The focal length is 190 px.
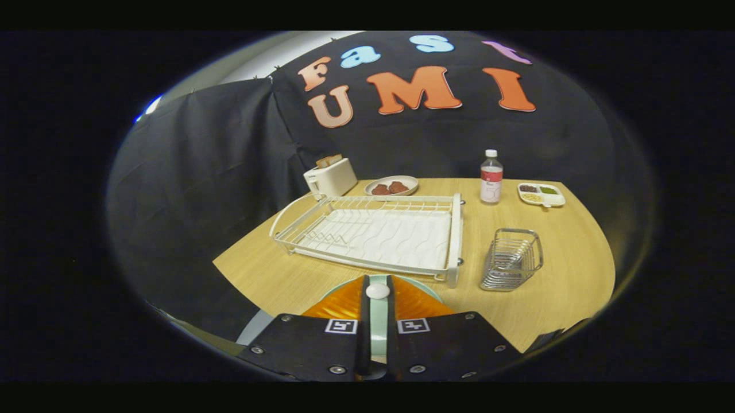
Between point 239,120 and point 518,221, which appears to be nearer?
point 518,221

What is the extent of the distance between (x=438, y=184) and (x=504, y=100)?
0.438 m

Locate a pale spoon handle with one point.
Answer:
(378, 291)

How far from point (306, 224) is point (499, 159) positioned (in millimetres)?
709

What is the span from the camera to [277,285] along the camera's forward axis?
0.378m

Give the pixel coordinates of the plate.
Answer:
[428,291]

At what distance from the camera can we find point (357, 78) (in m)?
0.536

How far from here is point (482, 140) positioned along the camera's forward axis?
52.0cm

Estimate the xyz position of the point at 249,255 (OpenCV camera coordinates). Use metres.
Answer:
(-0.419, 0.162, 0.529)

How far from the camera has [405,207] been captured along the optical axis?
532 mm

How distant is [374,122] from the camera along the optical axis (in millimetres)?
651

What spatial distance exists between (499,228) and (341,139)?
0.727m

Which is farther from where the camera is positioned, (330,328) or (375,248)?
(375,248)

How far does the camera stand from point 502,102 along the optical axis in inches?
15.35

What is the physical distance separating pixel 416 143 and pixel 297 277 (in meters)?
0.630

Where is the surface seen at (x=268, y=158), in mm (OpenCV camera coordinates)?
(-566, -346, 872)

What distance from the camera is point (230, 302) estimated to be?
0.709m

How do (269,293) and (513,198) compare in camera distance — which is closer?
(269,293)

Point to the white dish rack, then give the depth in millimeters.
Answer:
[373,232], 458 millimeters

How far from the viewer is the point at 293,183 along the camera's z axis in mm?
988
